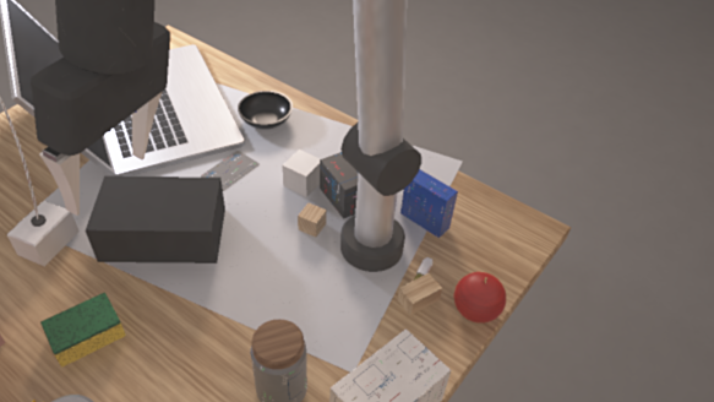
With the block at pixel (301, 173) as zero, what's the depth of the spot at (210, 52) (mm)? Return JSON.
=> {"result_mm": 308}
With the spot at (50, 188) as zero, what's the depth of the spot at (599, 205) (mm)? Return JSON.
=> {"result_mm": 1096}
With the spot at (54, 240) as zero, what's the depth of the spot at (157, 125) (mm)? Return JSON.
=> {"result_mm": 209}
With the cube at pixel (311, 219) as zero, what's the depth of the spot at (175, 47) (mm)? Return JSON.
=> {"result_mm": 363}
Tell me the distance between the block at pixel (301, 173) and the spot at (157, 125). Give it in mm. Return JSON.
=> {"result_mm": 301}
Guess how far the spot at (463, 282) is from the lens. Give it in mm. Return JSON.
=> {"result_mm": 831}
